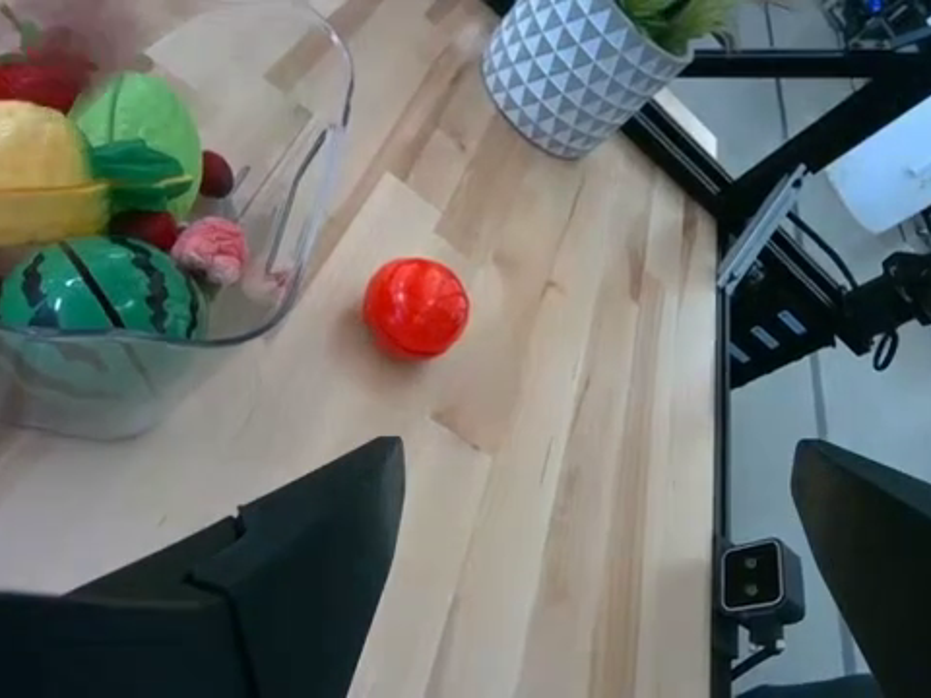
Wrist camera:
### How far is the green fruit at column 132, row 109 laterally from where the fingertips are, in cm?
Roughly 17.6 cm to the left.

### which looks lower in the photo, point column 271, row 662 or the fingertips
In the photo, point column 271, row 662 appears lower than the fingertips.

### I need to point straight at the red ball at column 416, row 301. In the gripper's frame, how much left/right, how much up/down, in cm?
It's 7.7 cm to the left and 2.8 cm down.

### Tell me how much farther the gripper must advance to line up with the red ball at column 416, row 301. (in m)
About 0.215 m.

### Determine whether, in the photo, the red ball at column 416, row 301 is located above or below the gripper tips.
The red ball at column 416, row 301 appears above the gripper tips in the photo.

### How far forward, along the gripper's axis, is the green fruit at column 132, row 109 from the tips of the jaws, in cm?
The green fruit at column 132, row 109 is 17.1 cm ahead.

